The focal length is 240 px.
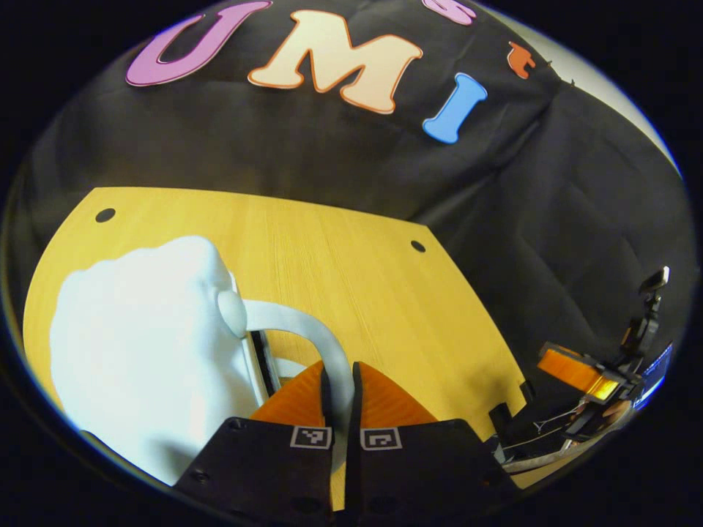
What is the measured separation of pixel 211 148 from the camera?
384 mm

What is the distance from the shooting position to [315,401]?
0.284ft

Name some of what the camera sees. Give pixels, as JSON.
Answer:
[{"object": "suitcase lid", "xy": [144, 344]}, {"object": "handle", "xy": [308, 333]}]

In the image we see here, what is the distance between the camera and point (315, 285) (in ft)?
1.341

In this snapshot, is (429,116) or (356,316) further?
(429,116)

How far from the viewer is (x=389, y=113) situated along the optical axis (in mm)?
448

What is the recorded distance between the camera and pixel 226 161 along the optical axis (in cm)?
42.8

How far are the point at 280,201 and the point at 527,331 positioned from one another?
109.7 centimetres

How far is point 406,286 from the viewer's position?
508mm

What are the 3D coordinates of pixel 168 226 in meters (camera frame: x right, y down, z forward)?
(-0.364, -0.086, 0.357)

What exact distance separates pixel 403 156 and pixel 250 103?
0.421 metres

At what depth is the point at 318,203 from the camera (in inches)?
24.68

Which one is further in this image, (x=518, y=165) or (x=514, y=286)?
(x=514, y=286)

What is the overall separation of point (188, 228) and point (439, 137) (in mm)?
676

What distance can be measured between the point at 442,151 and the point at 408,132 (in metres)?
0.146

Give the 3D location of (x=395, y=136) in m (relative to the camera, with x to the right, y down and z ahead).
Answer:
(0.114, -0.370, 0.512)

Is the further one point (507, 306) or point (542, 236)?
point (507, 306)

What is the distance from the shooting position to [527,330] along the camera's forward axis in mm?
767
